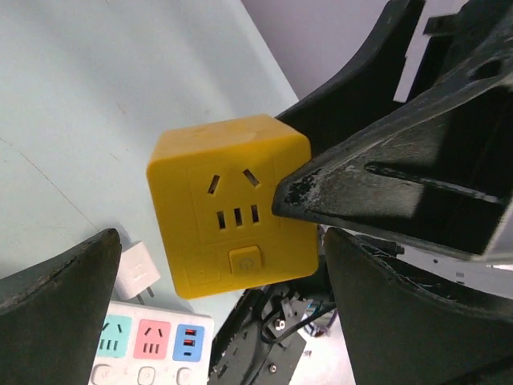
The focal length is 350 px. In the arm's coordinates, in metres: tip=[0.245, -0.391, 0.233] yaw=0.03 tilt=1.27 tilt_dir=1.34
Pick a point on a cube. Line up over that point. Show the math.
Cube: pixel (230, 212)
Going straight down, the gripper lands at: (222, 234)
Gap right in the picture ≈ -0.014 m, ignoring height (the point only appears right of the landing spot because of the viewpoint)
Gap up in the picture ≈ 0.003 m
Picture right, in the arm's axes = (cos(yaw), sin(yaw)) = (cos(0.03), sin(0.03)) = (1.000, 0.030)
Picture up, in the arm's axes = (-sin(yaw), cos(yaw)) = (-0.030, 1.000)
Move = gap right · picture right + gap up · picture up = -0.014 · (1.000, 0.030) + 0.003 · (-0.030, 1.000) = (-0.014, 0.003) m
Goal = tip + move = (0.245, -0.391) + (-0.014, 0.003) = (0.231, -0.388) m
Length of the move = √((-0.014)² + 0.003²) = 0.014 m
Lined up already (within 0.02 m)? 0.014 < 0.02, so yes
